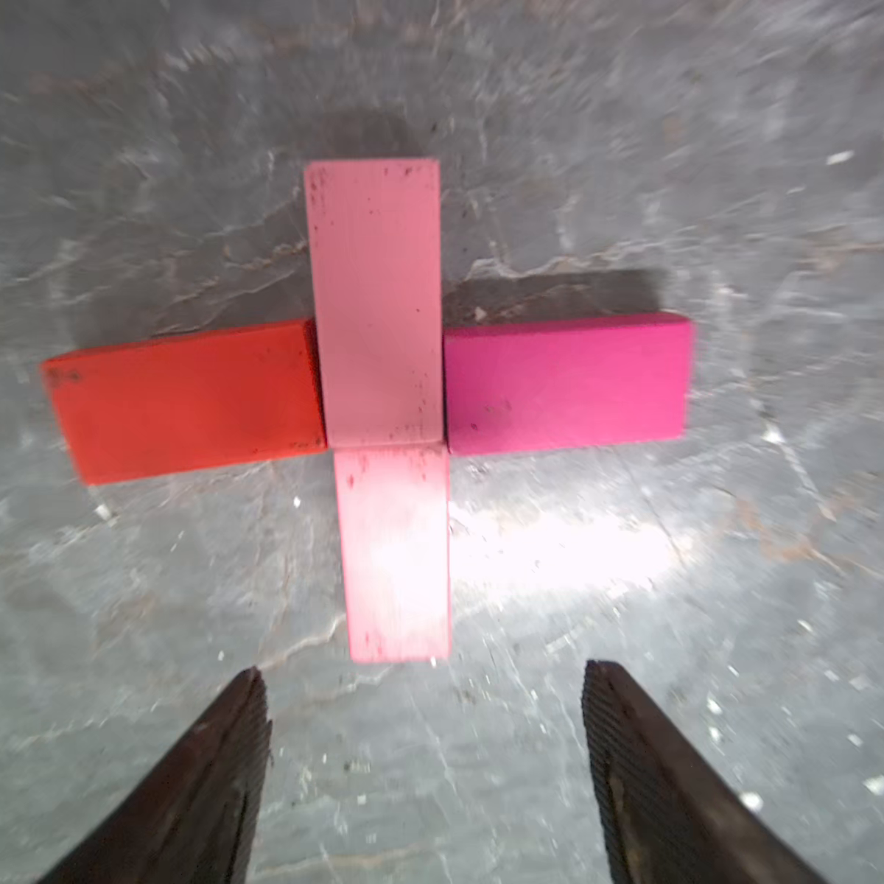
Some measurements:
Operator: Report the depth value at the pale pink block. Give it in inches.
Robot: 5
